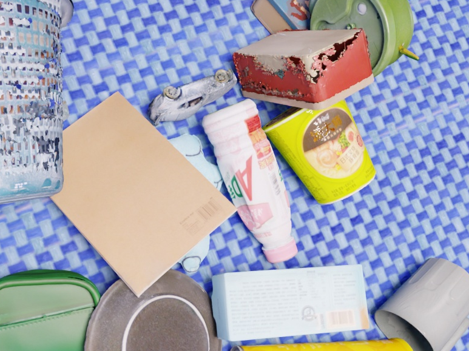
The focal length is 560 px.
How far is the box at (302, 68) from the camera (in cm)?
65.4
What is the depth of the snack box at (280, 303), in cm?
64.1
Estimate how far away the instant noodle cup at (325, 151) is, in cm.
69.2
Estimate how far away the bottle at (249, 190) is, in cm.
67.5
